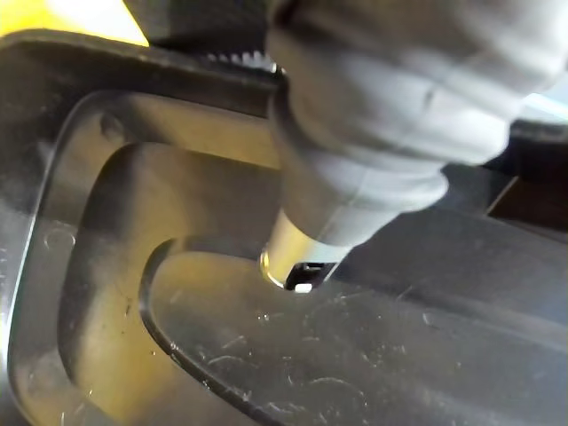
At what distance from the camera does the spot at pixel (91, 238) appear?
(A) 54.3 centimetres
(B) 8.3 centimetres
(C) 15.5 centimetres
(D) 29.0 centimetres
C
7 centimetres: is the spot at pixel (463, 234) farther than that from the camera?
(A) Yes
(B) No
A
Of the spot at pixel (346, 189) and the spot at pixel (547, 320), which lies nearer to the camera?
(A) the spot at pixel (346, 189)
(B) the spot at pixel (547, 320)
A
When you look at this picture and think about how far things are from the camera, which would you say is nearer, the spot at pixel (337, 190) or the spot at pixel (107, 263)?
(A) the spot at pixel (107, 263)
(B) the spot at pixel (337, 190)
B
Please determine how far apart the spot at pixel (487, 365) and the spot at pixel (91, 238) are.
(A) 21.1 centimetres
(B) 12.4 centimetres
(C) 7.3 centimetres
A
Is the spot at pixel (487, 365) less than 30 centimetres away from where the picture was taken?
(A) Yes
(B) No
A
